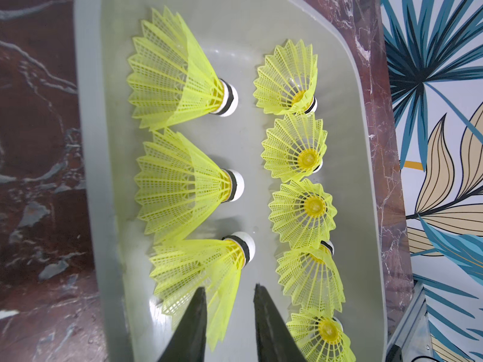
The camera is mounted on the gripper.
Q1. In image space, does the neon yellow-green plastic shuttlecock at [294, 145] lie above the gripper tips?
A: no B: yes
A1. B

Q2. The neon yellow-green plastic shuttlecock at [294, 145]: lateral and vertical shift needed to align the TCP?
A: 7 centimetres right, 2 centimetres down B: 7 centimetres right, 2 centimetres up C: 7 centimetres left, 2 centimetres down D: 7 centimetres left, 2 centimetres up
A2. B

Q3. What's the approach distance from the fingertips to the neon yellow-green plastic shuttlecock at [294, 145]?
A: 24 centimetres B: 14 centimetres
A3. B

